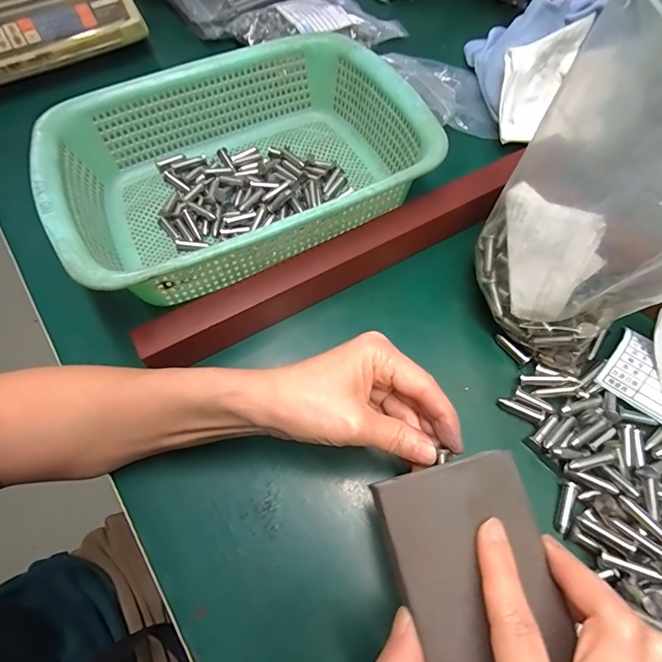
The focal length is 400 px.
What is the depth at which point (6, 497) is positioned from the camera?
0.474 meters

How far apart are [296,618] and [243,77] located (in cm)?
43.9

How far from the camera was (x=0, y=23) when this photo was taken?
43.7cm

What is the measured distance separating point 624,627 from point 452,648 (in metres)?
0.066

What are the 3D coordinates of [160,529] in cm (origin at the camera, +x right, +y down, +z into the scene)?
(-10.7, 12.5, 25.9)

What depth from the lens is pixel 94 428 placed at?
239mm

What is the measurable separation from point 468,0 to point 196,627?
787mm

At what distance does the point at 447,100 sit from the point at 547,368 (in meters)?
0.290

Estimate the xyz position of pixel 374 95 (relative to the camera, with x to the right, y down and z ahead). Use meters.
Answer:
(0.040, -0.218, 0.368)

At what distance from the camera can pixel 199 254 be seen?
10.27 inches

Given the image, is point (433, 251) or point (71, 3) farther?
point (71, 3)

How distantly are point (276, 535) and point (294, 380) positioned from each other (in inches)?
4.26

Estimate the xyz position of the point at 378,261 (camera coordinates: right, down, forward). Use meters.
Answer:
(0.039, -0.058, 0.332)

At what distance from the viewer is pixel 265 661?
0.752 ft

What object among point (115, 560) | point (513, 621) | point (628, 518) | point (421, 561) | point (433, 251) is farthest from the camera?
point (115, 560)

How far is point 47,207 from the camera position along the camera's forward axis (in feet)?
0.917

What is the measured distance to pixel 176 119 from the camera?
15.12 inches

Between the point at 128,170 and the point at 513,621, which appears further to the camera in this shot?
the point at 128,170

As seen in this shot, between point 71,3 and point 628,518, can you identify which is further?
point 71,3

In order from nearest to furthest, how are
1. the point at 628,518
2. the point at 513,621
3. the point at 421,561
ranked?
the point at 513,621, the point at 421,561, the point at 628,518

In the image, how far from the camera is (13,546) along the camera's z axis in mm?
463

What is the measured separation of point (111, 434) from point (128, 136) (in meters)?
0.281

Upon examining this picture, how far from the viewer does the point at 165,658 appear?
1.242 ft
